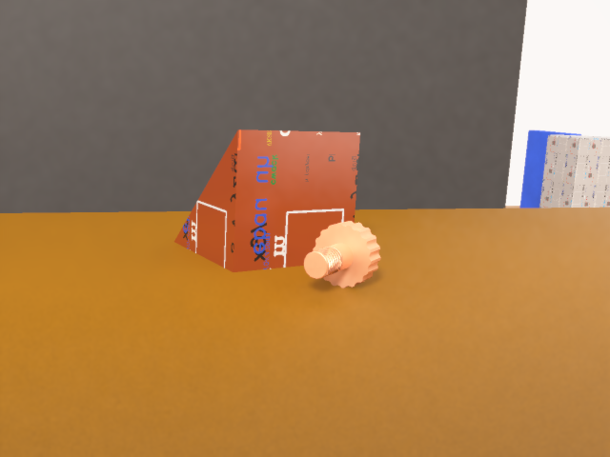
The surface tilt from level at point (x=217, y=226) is 90°.
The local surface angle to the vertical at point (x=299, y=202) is 0°.
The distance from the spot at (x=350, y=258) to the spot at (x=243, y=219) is 7.4cm.
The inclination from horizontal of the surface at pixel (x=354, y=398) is 0°.
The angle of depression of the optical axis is 11°.
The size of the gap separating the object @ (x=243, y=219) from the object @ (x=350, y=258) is 3.1cm.
